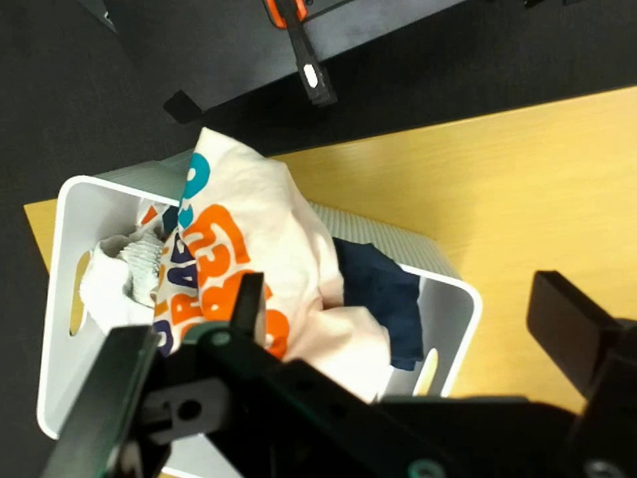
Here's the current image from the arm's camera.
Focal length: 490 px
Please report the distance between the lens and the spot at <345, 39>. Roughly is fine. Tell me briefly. Around 45 cm.
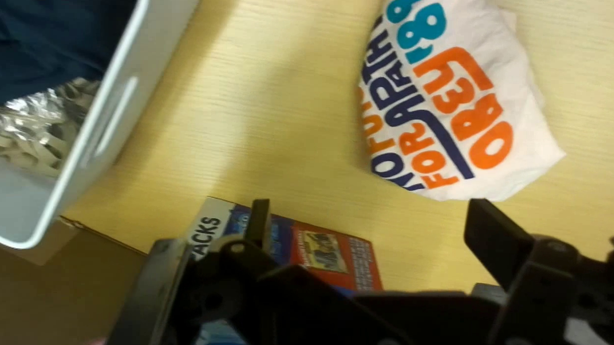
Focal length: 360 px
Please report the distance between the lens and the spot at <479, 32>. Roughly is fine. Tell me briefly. Around 36 cm.
